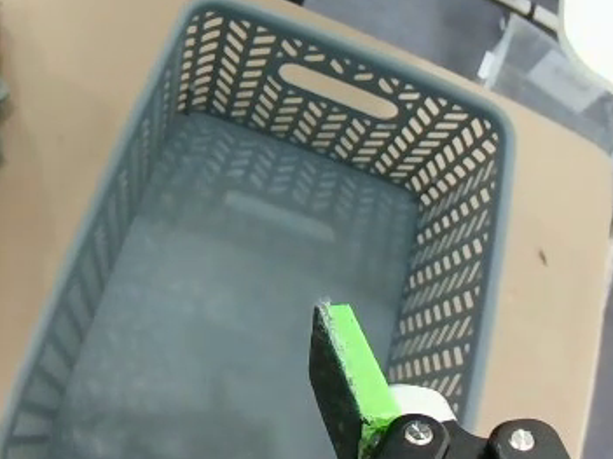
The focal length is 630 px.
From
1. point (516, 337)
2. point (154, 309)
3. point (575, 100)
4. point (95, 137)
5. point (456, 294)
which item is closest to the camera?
point (456, 294)

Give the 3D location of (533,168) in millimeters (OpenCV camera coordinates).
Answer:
(201, -51, 538)

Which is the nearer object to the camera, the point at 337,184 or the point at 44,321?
the point at 44,321

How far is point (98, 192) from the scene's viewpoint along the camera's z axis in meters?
0.303

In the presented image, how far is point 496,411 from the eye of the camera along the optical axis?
0.451 meters

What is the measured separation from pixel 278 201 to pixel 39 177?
0.564 ft

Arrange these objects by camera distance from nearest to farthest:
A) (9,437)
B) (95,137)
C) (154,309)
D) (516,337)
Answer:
(9,437), (154,309), (95,137), (516,337)

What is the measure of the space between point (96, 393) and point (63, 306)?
0.342 feet

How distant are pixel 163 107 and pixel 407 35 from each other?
144.2 cm

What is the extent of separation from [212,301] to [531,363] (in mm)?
251

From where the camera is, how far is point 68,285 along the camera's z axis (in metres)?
0.293

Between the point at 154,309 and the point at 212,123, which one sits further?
the point at 212,123

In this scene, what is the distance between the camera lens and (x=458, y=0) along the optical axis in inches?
71.11

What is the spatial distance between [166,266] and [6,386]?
0.441 ft

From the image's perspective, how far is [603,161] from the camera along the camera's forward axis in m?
0.568

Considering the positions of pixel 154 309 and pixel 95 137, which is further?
pixel 95 137

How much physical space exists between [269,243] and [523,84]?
1468 millimetres

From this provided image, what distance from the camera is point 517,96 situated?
66.06 inches

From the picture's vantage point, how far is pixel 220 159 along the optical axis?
457mm

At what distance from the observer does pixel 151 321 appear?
0.404m

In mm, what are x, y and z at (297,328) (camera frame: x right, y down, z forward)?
(-5, 68, 431)

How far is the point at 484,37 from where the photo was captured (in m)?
1.785

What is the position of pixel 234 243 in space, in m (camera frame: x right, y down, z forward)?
(-0.049, 0.010, 0.439)
